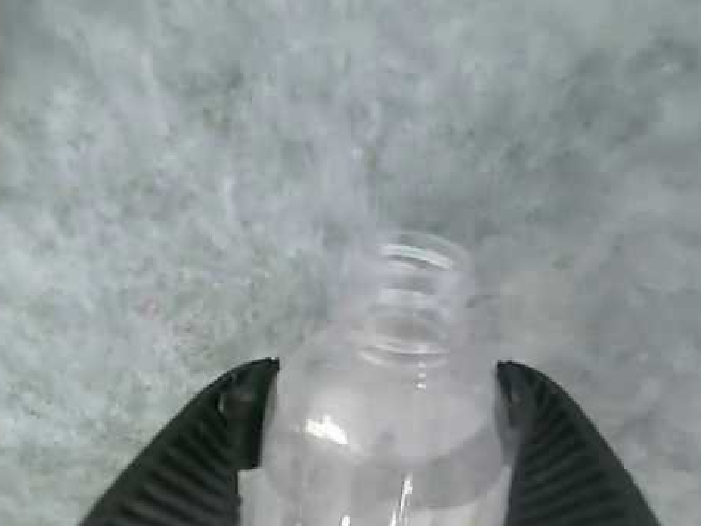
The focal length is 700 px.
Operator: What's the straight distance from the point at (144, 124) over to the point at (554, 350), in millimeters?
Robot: 103 mm.
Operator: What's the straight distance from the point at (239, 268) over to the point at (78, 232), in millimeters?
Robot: 34 mm.
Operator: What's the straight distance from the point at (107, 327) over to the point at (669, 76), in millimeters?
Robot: 134 mm.
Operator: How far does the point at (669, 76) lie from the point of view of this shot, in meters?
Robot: 0.141 m.
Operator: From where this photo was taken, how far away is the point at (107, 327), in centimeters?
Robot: 16.3 cm.
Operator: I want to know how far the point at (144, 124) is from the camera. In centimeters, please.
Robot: 14.9 cm.
